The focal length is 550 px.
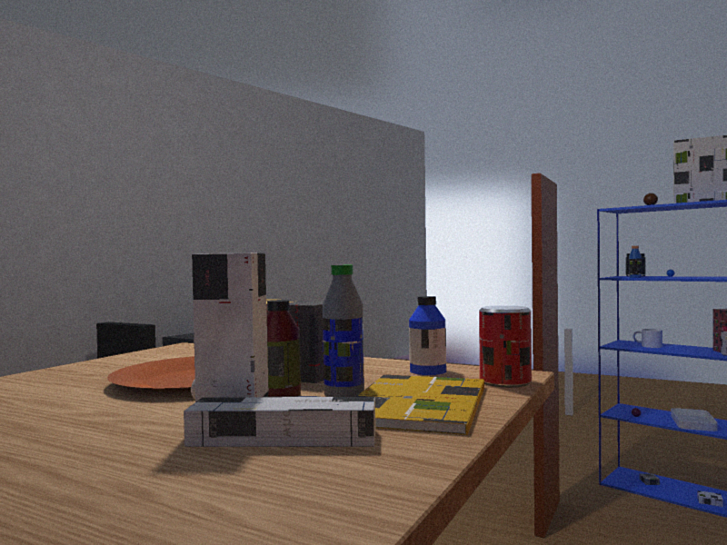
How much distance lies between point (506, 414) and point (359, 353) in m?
0.21

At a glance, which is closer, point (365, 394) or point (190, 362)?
point (365, 394)

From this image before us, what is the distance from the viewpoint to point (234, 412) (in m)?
0.54

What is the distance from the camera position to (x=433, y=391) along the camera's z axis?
705 millimetres

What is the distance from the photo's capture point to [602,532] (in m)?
2.10

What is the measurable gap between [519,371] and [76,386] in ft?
2.14

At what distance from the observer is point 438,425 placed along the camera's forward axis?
1.900 ft

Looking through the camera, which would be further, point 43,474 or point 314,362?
point 314,362

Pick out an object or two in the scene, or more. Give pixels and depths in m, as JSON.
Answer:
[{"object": "bottle", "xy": [427, 338], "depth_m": 0.860}, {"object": "book", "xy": [425, 402], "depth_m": 0.653}, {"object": "box", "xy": [281, 421], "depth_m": 0.541}]

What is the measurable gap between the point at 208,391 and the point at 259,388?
0.187 ft

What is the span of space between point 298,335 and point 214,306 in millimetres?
164

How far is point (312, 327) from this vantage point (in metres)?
0.82

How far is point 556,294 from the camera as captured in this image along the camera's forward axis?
231.5 centimetres

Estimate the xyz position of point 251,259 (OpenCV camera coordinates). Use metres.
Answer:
(-0.124, -0.015, 0.607)

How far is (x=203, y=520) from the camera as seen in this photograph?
1.281 ft

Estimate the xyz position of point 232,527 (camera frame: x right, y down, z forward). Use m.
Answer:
(-0.091, 0.177, 0.380)

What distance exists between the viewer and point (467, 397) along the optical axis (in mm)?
675

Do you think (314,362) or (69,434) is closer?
(69,434)
